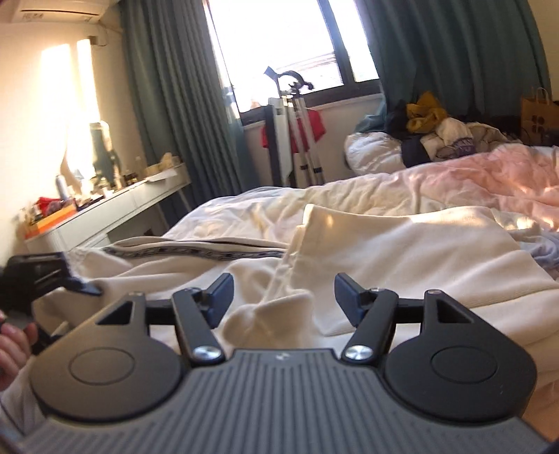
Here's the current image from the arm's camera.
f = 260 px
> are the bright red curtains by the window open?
the curtains are open, but they're a dull grey-green, not bright red.
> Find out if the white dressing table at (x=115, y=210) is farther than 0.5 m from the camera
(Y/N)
Y.
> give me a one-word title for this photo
bedroom
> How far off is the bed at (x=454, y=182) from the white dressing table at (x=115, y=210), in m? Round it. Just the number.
1.41
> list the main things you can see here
bed, rumpled blanket, curtains, window, pile of clothes, black gripper
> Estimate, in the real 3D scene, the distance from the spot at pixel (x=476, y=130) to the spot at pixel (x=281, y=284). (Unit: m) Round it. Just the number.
1.14
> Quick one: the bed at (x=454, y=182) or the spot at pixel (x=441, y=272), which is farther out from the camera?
bed at (x=454, y=182)
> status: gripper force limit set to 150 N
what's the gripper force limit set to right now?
it's set to 150 N
